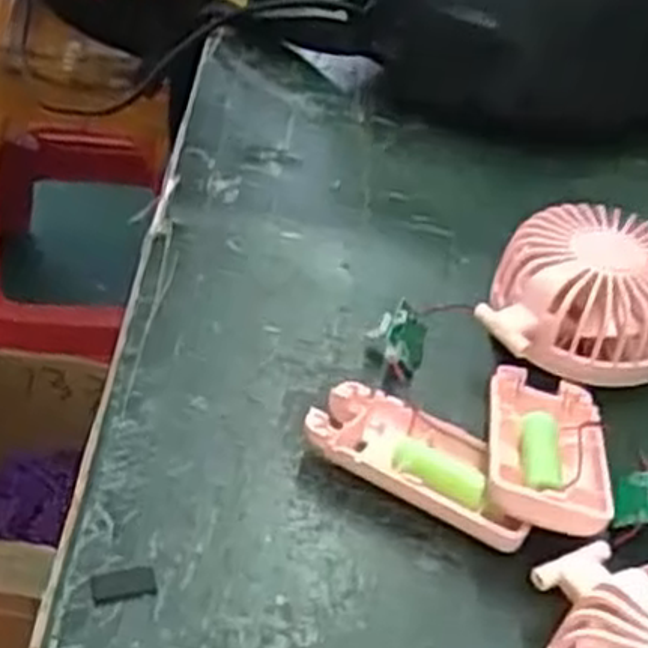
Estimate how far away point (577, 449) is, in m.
0.421
